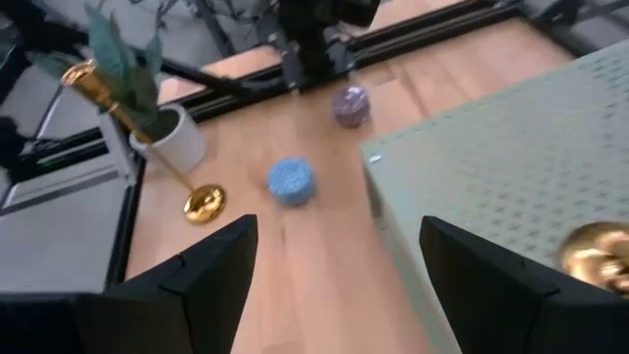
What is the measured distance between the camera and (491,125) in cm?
27.5

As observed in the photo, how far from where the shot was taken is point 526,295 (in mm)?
61

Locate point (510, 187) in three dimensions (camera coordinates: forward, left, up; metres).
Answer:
(0.238, -0.148, -0.009)

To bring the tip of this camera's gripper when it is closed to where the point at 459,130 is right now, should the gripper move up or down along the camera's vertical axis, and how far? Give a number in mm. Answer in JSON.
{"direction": "up", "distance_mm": 59}

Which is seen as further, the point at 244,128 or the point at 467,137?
the point at 244,128

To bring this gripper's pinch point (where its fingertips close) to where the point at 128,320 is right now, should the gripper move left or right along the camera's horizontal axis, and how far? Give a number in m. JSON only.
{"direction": "left", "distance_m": 0.036}

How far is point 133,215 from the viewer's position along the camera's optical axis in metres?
0.510

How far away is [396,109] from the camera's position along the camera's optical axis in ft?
1.642

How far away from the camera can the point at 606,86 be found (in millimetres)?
271

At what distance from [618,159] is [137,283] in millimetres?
311

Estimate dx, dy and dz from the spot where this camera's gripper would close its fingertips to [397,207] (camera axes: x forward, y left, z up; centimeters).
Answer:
(14.2, -5.6, -0.7)

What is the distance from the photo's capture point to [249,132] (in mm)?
553

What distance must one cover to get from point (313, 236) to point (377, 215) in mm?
86

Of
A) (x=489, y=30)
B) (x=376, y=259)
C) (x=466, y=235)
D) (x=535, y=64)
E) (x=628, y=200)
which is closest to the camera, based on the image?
(x=466, y=235)

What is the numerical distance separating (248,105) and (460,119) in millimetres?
408

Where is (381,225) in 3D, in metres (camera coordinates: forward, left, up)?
(0.394, -0.084, -0.061)

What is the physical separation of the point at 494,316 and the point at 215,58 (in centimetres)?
252.0

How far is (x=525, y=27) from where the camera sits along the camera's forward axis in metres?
0.539

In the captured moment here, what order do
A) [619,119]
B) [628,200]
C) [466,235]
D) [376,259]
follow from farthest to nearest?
[376,259]
[619,119]
[628,200]
[466,235]

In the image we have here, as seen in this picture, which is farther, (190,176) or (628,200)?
(190,176)

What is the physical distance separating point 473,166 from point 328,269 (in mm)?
202

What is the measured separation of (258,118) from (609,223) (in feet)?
1.584

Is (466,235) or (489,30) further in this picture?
(489,30)

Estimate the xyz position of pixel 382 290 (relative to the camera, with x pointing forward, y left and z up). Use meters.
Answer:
(0.348, -0.076, -0.126)

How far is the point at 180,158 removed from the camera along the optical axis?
509mm

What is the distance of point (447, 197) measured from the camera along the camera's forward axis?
246 millimetres

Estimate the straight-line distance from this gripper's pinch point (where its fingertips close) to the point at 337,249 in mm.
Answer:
289
